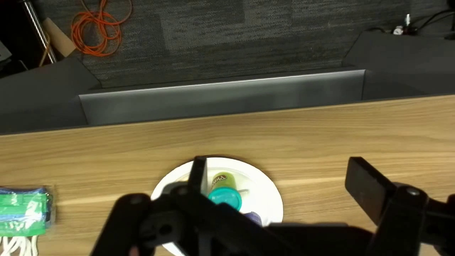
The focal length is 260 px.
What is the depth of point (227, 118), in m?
0.378
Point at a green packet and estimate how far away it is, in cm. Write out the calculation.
Position in the image: (23, 213)
Edge pixels: (25, 188), (26, 236)
Apparent size = √((26 − 25)² + (236 − 188)²) = 48 px
True size ≈ 7.6 cm
Distance = focal length × true size ÷ apparent size = 260 × 7.6 ÷ 48 = 41.2 cm
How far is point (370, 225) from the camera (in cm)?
47.3
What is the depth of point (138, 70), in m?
1.398
